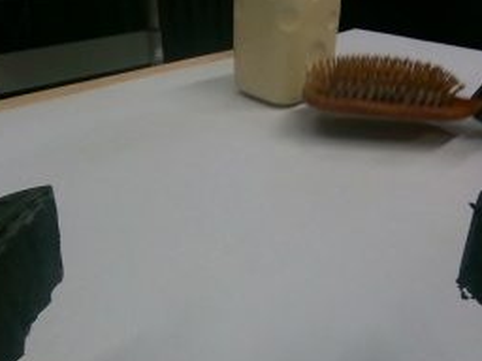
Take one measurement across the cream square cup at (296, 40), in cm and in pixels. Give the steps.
True size: about 10.0 cm
Endpoints: (234, 40), (336, 40)
Size in pixels = 336 - 234 = 102 px
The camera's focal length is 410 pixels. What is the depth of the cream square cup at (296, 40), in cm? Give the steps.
Depth = focal length * true size / size in pixels = 410 * 10.0 / 102 = 40.2 cm
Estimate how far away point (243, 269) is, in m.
0.215
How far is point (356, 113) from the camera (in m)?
0.332
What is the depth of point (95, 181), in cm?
29.3
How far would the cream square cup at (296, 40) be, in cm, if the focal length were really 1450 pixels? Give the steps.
Depth = focal length * true size / size in pixels = 1450 * 10.0 / 102 = 142.2 cm
